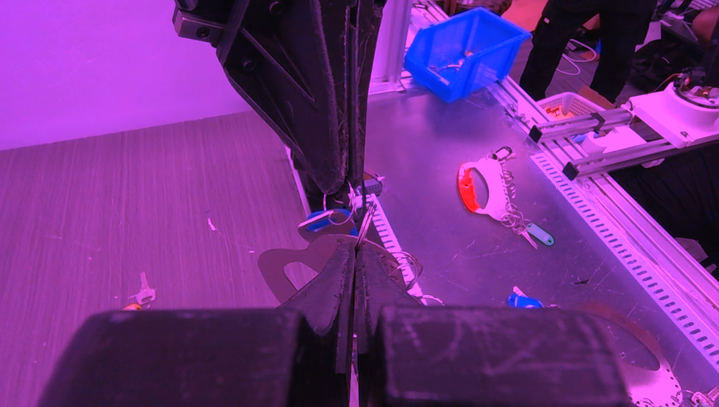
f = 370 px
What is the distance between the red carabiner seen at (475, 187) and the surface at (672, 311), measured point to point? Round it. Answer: about 35 cm
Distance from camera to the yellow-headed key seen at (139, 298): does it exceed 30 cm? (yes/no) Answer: yes
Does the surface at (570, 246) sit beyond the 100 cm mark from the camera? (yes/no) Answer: no
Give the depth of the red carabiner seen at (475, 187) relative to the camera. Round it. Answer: about 67 cm
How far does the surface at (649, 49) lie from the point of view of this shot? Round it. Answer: about 242 cm
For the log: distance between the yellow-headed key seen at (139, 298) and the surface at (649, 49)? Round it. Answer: about 318 cm
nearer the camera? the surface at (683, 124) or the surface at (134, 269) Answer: the surface at (134, 269)
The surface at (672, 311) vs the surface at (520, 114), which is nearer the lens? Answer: the surface at (672, 311)
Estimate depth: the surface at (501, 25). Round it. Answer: about 85 cm
